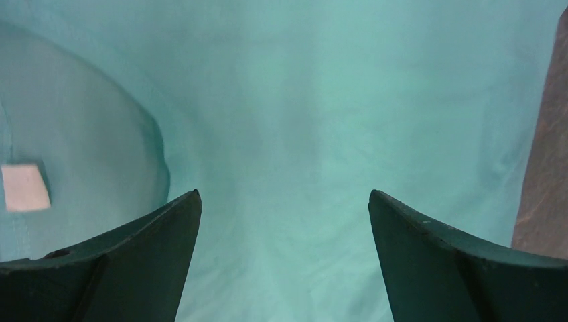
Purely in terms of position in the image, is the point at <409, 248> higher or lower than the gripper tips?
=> Lower
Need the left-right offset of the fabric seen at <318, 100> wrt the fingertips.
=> Right 2.6 cm
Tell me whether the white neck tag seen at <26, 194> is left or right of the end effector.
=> Left
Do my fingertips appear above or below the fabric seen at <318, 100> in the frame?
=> Below
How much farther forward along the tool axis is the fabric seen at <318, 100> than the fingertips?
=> Around 10.2 cm
